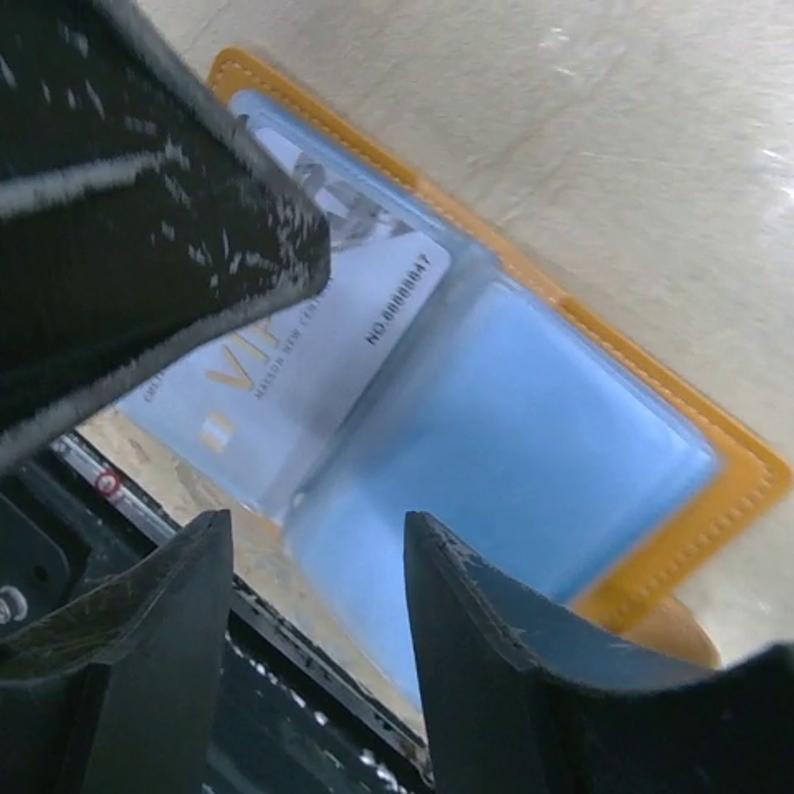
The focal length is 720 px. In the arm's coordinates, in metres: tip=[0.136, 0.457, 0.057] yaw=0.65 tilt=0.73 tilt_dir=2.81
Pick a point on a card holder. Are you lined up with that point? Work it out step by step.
Card holder: pixel (554, 416)
Spot straight below the gripper: (374, 487)
Error right in the image ≈ 0.041 m
Error up in the image ≈ 0.023 m
Image right, in the arm's axes = (cos(yaw), sin(yaw)) = (cos(0.65), sin(0.65)) = (0.796, 0.605)
Image up, in the arm's axes = (-sin(yaw), cos(yaw)) = (-0.605, 0.796)
Move = error right * image right + error up * image up = 0.041 * (0.796, 0.605) + 0.023 * (-0.605, 0.796) = (0.019, 0.043) m
New position = tip + move = (0.136, 0.457) + (0.019, 0.043) = (0.155, 0.500) m
Distance to move = sqrt(0.019^2 + 0.043^2) = 0.047 m
Lined up (within 0.02 m)? 0.047 >= 0.02, so no
